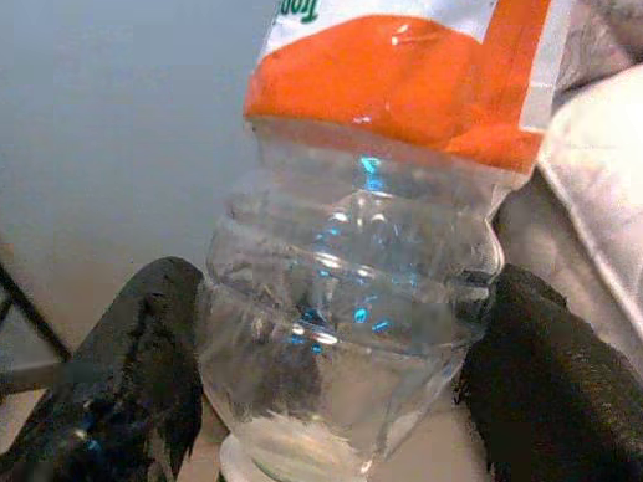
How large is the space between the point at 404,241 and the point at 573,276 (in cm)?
50.4

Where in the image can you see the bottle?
[367, 232]

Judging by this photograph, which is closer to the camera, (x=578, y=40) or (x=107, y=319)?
(x=107, y=319)

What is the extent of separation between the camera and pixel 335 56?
6.5 cm

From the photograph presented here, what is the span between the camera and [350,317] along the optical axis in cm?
7.2

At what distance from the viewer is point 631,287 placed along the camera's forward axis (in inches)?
17.82

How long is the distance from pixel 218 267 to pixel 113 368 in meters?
0.02

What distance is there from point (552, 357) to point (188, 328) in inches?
2.04

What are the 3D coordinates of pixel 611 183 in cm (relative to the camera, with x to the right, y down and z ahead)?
(26.0, -5.2, 46.7)

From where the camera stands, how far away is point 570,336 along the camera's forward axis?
0.07m

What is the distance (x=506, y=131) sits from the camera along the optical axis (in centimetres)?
7.0

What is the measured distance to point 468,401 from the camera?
9.1 centimetres

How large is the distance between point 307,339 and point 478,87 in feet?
0.14

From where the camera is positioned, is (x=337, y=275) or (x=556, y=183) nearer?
(x=337, y=275)

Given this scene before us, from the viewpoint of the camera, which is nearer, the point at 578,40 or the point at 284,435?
the point at 284,435

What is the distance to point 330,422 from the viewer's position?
80 millimetres

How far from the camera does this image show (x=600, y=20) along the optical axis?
466 mm

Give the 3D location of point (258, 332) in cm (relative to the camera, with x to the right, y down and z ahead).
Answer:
(-1.0, 1.4, 7.5)
